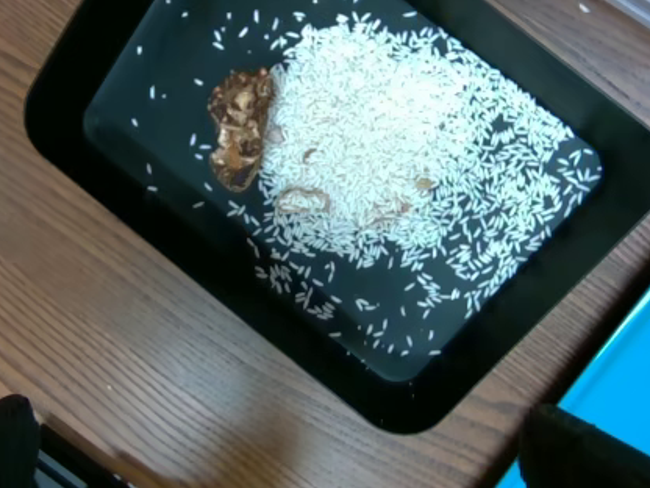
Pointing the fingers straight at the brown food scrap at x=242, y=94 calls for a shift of 19 mm left and 28 mm up.
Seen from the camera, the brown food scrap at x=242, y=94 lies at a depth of 253 mm.
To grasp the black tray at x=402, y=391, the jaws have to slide right.
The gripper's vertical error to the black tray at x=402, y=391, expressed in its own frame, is 129 mm down.
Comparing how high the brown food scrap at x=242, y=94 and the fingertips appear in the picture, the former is higher.
